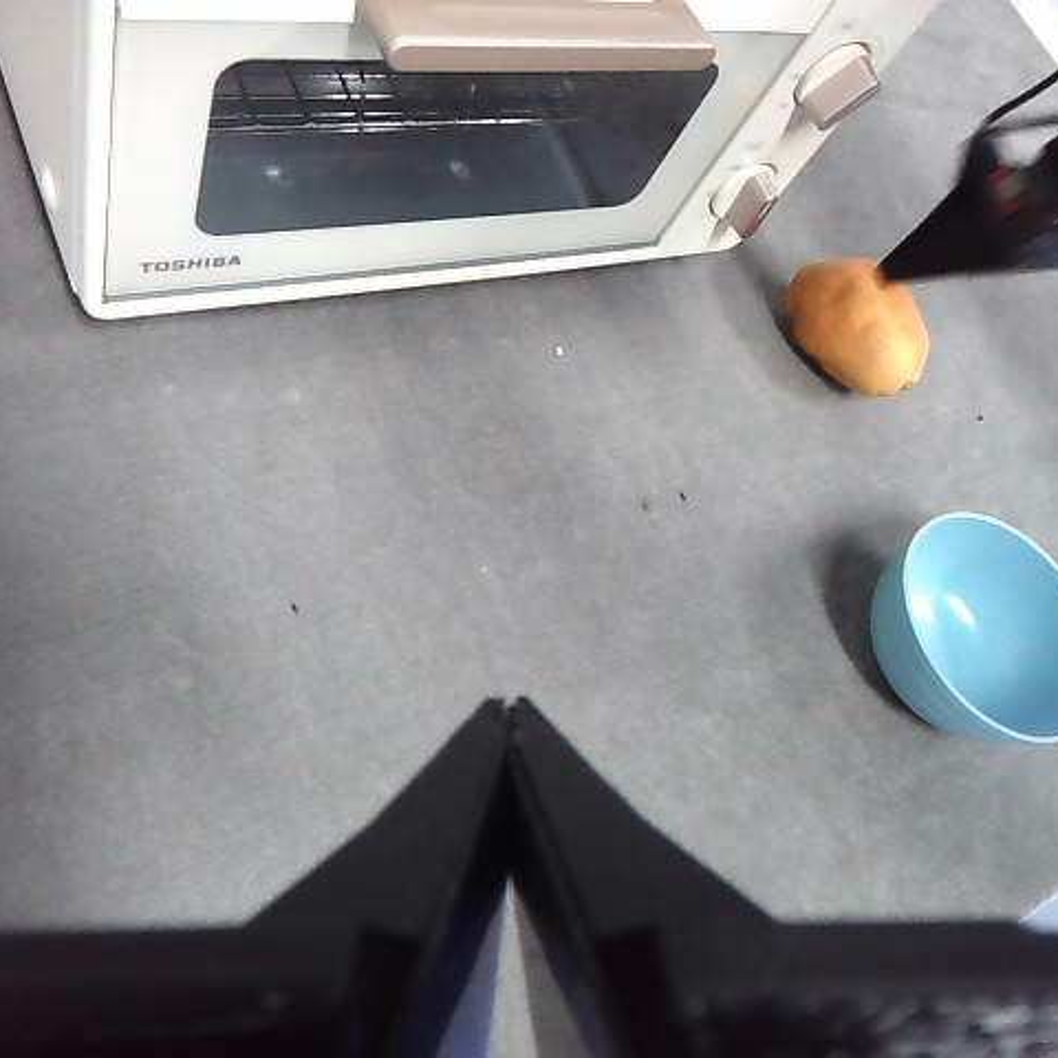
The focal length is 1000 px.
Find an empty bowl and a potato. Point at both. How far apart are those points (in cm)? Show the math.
Empty bowl: at (990, 629), depth ~ 54.2 cm
Potato: at (858, 325), depth ~ 56.8 cm
Difference across the image ~ 18.1 cm
Depth difference = 56.8 - 54.2 = 2.6 cm
Straight-line distance = sqrt(difference across the image**2 + depth difference**2) = sqrt(18.1**2 + 2.6**2) = 18.3 cm
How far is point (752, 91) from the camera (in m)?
0.46
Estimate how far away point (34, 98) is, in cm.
39.2
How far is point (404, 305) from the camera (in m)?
0.51
